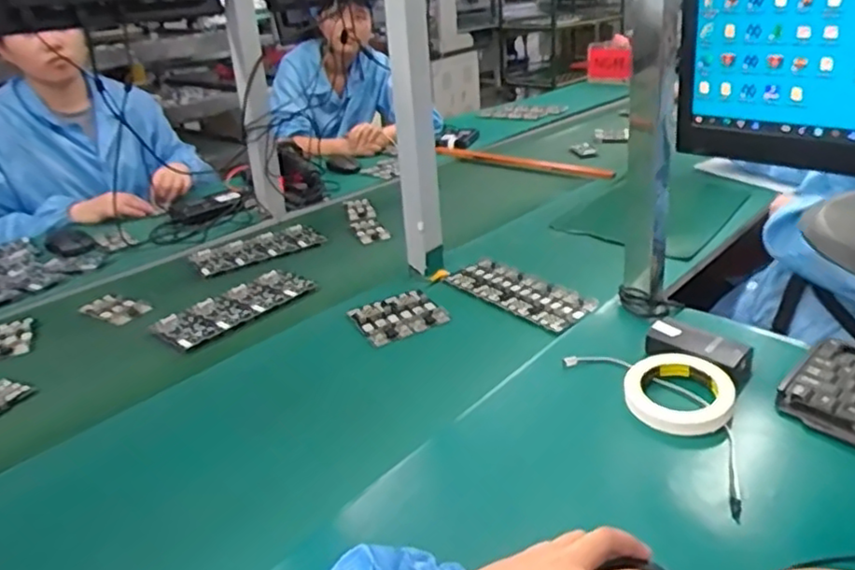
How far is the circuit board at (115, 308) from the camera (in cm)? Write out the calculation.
Opposite edges: (79, 312), (152, 308)
Real span ≈ 11.1 cm
Apparent span = sqrt((152 - 79)^2 + (312 - 308)^2) = 73 px
Focal length ≈ 640 px
Depth = focal length * real span / apparent span = 640 * 11.1 / 73 = 97.3 cm
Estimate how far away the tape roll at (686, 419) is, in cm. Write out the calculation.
Opposite edges: (623, 395), (736, 395)
Real span ≈ 11.6 cm
Apparent span = 736 - 623 = 113 px
Depth = focal length * real span / apparent span = 640 * 11.6 / 113 = 65.7 cm
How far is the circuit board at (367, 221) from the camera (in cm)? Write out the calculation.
Opposite edges: (350, 200), (376, 241)
Real span ≈ 9.6 cm
Apparent span = sqrt((376 - 350)^2 + (241 - 200)^2) = 49 px
Depth = focal length * real span / apparent span = 640 * 9.6 / 49 = 125.4 cm
